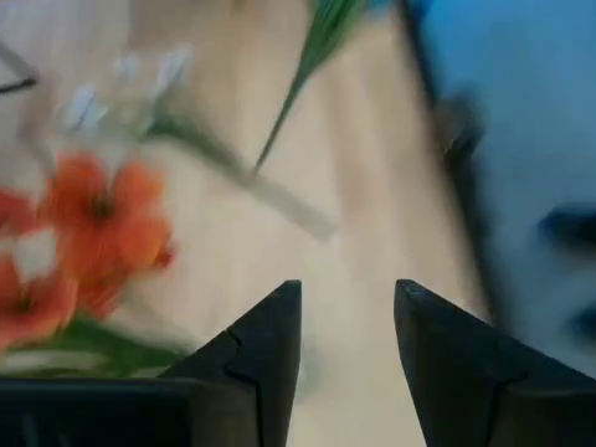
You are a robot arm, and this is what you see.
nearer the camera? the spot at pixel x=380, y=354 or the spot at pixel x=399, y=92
The spot at pixel x=380, y=354

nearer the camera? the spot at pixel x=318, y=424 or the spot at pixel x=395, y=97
The spot at pixel x=318, y=424

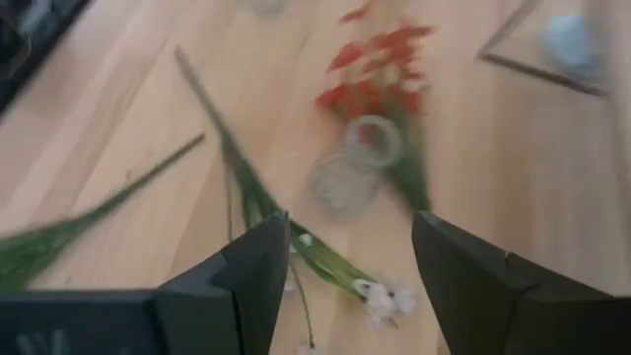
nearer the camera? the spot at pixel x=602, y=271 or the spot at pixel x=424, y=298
The spot at pixel x=424, y=298

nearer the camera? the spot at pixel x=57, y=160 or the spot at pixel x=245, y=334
The spot at pixel x=245, y=334

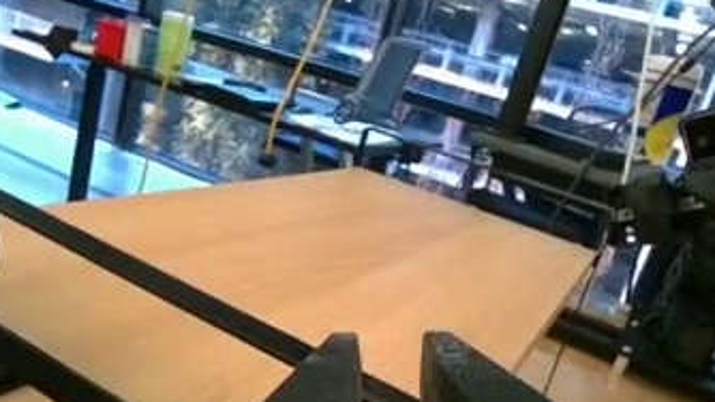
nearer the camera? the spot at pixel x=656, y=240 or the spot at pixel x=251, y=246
The spot at pixel x=251, y=246

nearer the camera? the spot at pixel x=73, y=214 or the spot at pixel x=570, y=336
The spot at pixel x=73, y=214

